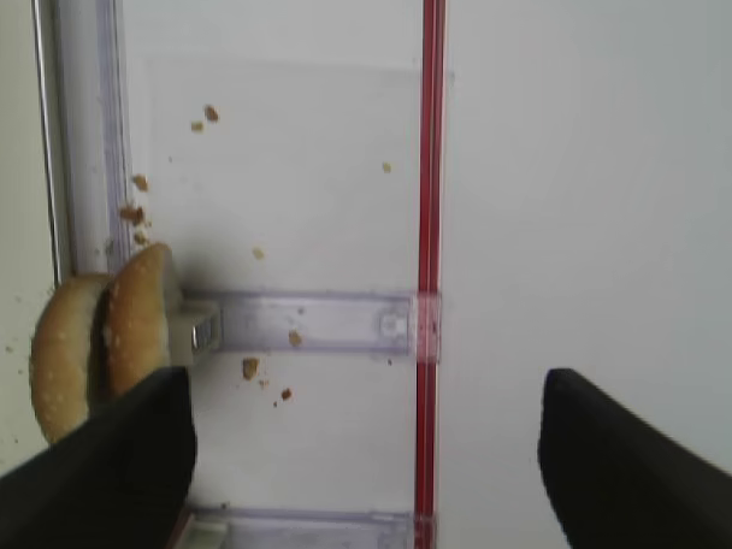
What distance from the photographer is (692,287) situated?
0.298 metres

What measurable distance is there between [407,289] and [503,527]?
145 mm

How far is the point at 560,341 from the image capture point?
0.309 metres

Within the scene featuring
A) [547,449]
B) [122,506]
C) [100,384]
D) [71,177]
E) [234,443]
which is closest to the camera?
[122,506]

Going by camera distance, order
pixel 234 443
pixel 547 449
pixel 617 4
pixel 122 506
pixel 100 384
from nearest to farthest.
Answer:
pixel 122 506, pixel 547 449, pixel 100 384, pixel 617 4, pixel 234 443

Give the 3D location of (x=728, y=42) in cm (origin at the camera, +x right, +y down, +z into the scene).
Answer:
(17.1, -10.9, 27.4)

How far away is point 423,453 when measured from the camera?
0.327m

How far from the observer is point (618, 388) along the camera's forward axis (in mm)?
312

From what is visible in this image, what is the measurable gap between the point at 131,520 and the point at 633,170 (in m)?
0.272

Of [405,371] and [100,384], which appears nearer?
[100,384]

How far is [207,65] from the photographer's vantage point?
294 millimetres

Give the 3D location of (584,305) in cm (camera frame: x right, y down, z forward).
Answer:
(11.2, 1.6, 30.4)

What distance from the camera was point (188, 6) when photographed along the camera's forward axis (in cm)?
28.9

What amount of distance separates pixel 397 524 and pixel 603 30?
27.9cm

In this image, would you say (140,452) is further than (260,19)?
No

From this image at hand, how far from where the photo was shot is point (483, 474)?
32.7 centimetres

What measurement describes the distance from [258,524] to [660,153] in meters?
0.292

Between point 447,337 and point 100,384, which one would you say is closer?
point 100,384

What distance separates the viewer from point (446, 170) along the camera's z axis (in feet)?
0.969

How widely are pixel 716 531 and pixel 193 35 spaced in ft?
0.974

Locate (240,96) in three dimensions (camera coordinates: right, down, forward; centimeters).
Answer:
(-6.4, -9.0, 29.6)

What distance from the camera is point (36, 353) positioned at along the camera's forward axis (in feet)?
0.771

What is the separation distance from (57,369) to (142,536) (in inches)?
6.10
